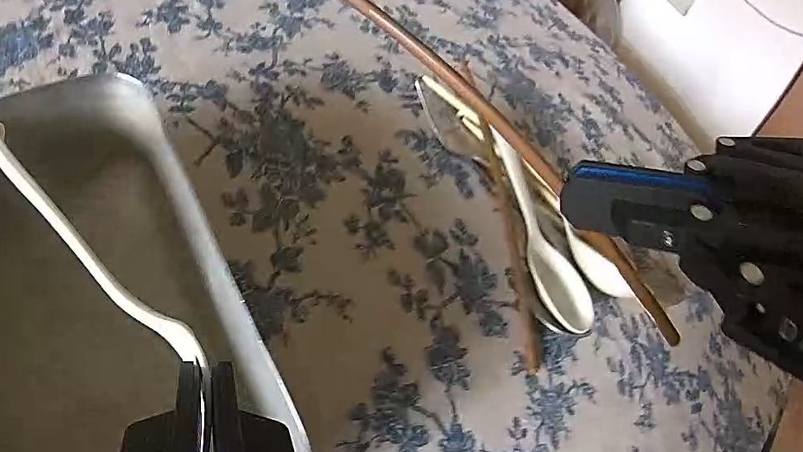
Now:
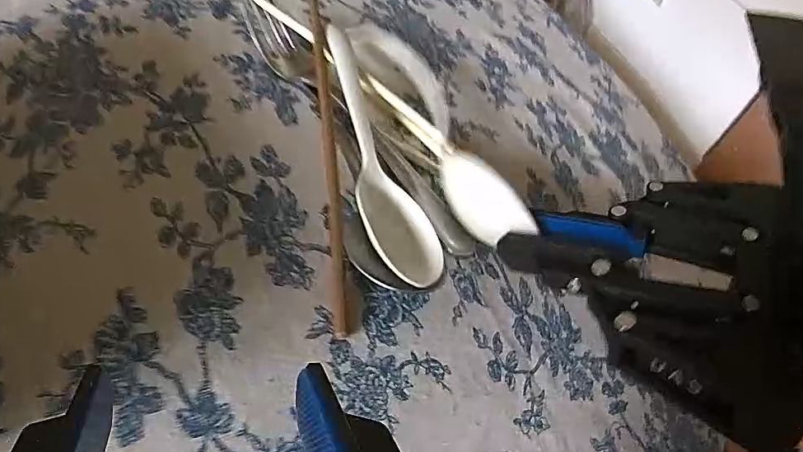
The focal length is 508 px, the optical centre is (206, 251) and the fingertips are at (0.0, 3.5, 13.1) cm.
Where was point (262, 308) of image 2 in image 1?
[480, 355]
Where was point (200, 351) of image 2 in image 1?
[447, 394]
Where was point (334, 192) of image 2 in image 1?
[517, 257]
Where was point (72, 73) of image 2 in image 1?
[282, 147]
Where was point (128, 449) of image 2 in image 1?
out of view
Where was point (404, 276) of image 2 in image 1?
[568, 326]
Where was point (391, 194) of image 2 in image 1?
[551, 259]
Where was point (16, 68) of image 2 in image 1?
[226, 137]
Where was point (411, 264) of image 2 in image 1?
[571, 316]
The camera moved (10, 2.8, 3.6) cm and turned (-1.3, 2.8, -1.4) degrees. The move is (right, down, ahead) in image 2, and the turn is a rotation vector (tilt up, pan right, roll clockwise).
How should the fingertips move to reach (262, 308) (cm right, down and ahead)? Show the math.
In image 1: (480, 355)
Lens distortion: too large to triangulate
Depth by eye ≈ 18.8 cm
Right of the camera = (x - centre x) * depth / focal length = (262 - 206) * 18.8 / 508 = 2.1 cm
Down from the camera = (y - centre y) * depth / focal length = (308 - 251) * 18.8 / 508 = 2.1 cm
Offset = (right, down, depth) - fingertips = (2.1, 2.1, 18.8) - (0.0, 3.5, 13.1) = (2.1, -1.4, 5.7) cm
If I closed now, would that point be between the fingertips? no
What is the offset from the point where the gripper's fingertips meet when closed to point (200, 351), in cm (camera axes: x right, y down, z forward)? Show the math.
In image 1: (447, 394)
Lens distortion: too large to triangulate
Depth by eye ≈ 17.7 cm
Right of the camera = (x - centre x) * depth / focal length = (200 - 206) * 17.7 / 508 = -0.2 cm
Down from the camera = (y - centre y) * depth / focal length = (351 - 251) * 17.7 / 508 = 3.5 cm
Offset = (right, down, depth) - fingertips = (-0.2, 3.5, 17.7) - (0.0, 3.5, 13.1) = (-0.2, 0.0, 4.6) cm
If I closed now, would that point be between the fingertips? no
